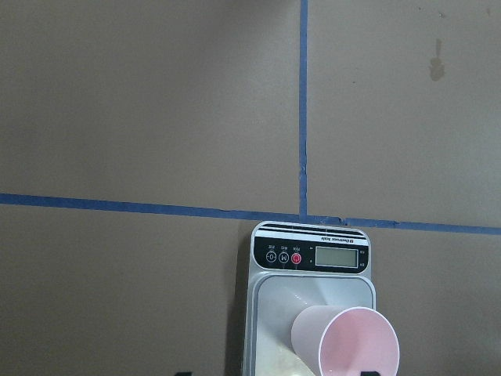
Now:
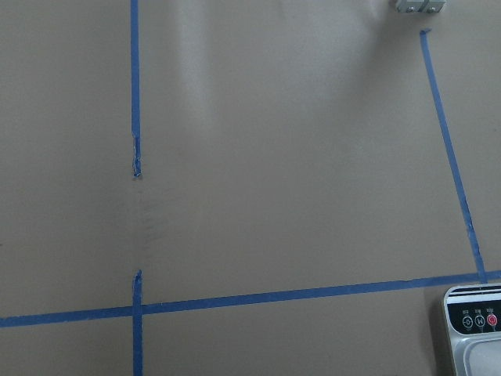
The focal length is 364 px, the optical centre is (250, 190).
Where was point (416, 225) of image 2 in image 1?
[247, 158]
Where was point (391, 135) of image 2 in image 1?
[244, 62]
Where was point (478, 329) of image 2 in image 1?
[280, 265]
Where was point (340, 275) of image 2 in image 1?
[153, 193]
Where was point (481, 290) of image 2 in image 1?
[292, 228]
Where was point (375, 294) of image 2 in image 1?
[187, 218]
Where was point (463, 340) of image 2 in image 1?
[262, 273]
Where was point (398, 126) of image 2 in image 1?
[254, 54]
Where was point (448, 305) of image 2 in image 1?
[256, 238]
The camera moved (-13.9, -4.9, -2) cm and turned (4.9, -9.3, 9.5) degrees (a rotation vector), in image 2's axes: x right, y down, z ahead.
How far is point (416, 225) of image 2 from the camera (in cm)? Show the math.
Same point in image 1: (247, 158)
Lens distortion: small
With the camera's turn undone = (247, 158) rotated by (-4.9, 9.3, -9.5) degrees = (303, 185)
Shift in x = 303 - 416 = -113 px
Pixels from centre = 303 - 250 = 53 px
Depth = (focal length * move right - pixels from centre * move ahead) / shift = (364 * (-13.9) - 53 * (-2)) / (-113) = (-5059.6 - (-106)) / (-113) = -4953.6 / (-113) = 43.8 cm
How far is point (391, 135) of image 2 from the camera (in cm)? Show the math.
Same point in image 1: (244, 62)
Lens distortion: small
With the camera's turn undone = (244, 62) rotated by (-4.9, 9.3, -9.5) degrees = (284, 93)
Shift in x = 284 - 391 = -107 px
Pixels from centre = 284 - 250 = 34 px
Depth = (focal length * move right - pixels from centre * move ahead) / shift = (364 * (-13.9) - 34 * (-2)) / (-107) = (-5059.6 - (-68)) / (-107) = -4991.6 / (-107) = 46.7 cm
